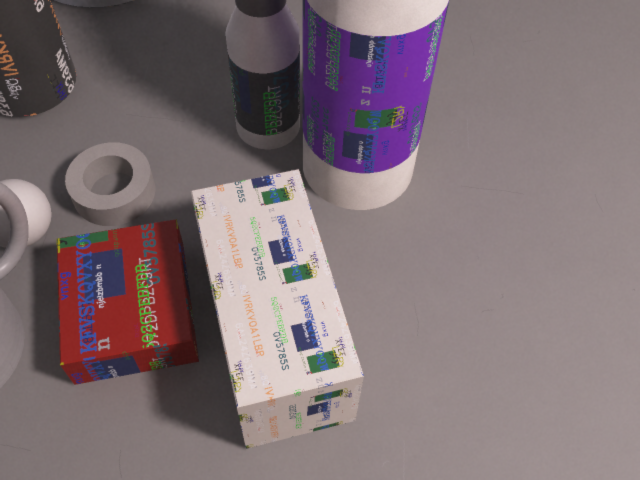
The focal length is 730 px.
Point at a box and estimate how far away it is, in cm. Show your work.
Position in the image: (124, 302)
Endpoints: (109, 230), (132, 373)
Size in the image = sqrt((132 - 109)^2 + (373 - 230)^2) = 145 px
True size ≈ 8.5 cm
Distance = focal length * true size / size in the image = 730 * 8.5 / 145 = 42.8 cm
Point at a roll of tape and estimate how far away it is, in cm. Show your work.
Position in the image: (105, 165)
Endpoints: (70, 197), (150, 170)
Size in the image = sqrt((150 - 70)^2 + (197 - 170)^2) = 84 px
True size ≈ 5.2 cm
Distance = focal length * true size / size in the image = 730 * 5.2 / 84 = 45.2 cm
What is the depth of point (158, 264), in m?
0.42
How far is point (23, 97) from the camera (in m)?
0.50
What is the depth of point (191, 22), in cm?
57.6
